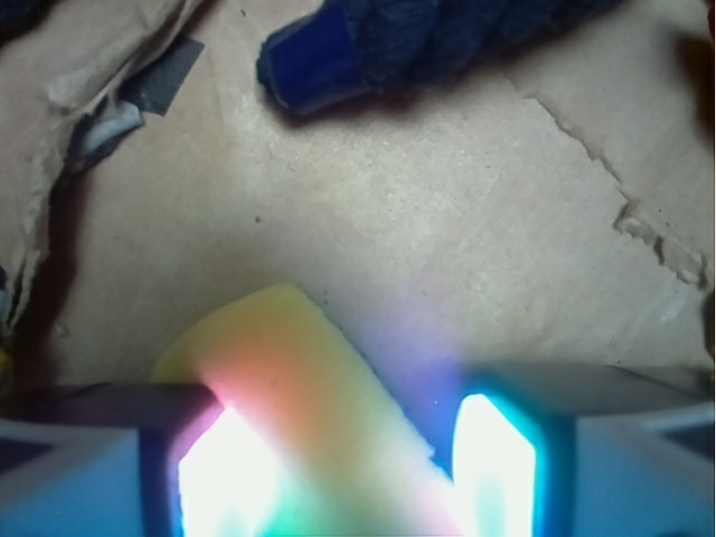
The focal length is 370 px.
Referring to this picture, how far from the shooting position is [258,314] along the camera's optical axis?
71 mm

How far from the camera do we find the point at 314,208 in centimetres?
7.1

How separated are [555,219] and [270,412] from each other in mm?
65

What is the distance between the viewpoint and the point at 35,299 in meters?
0.07

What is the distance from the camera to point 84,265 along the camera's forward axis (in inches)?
2.81

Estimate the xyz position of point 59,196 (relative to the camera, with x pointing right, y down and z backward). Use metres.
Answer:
(-0.056, -0.015, -0.070)

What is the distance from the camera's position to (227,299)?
0.07 m

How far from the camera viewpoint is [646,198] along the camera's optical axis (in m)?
0.07

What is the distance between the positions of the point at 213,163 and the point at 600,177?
0.07 metres

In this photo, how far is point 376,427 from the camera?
0.07 m

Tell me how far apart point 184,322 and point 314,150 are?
42 millimetres

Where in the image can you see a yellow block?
(279, 357)

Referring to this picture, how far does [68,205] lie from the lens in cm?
7.0

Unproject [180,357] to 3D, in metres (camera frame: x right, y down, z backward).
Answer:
(-0.031, 0.016, -0.072)

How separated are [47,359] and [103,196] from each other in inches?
1.42
